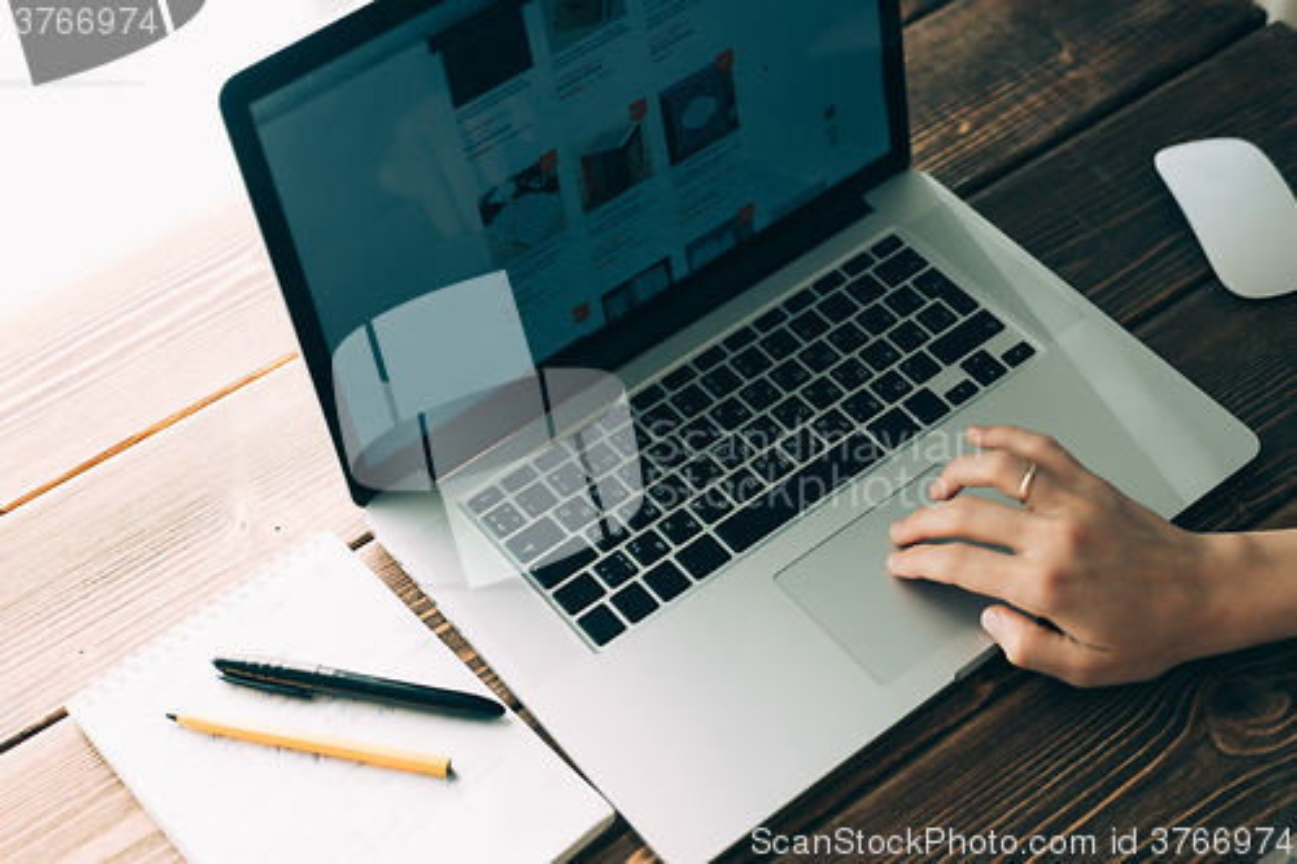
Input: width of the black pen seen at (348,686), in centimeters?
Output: 1.0 cm
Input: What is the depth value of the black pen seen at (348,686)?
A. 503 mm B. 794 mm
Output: B.
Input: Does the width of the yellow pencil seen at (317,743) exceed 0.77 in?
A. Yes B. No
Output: B.
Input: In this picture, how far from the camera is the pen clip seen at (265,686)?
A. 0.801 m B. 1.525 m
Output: A.
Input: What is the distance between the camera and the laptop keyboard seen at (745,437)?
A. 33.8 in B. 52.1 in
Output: A.
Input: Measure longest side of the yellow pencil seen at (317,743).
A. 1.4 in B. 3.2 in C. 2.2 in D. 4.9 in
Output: D.
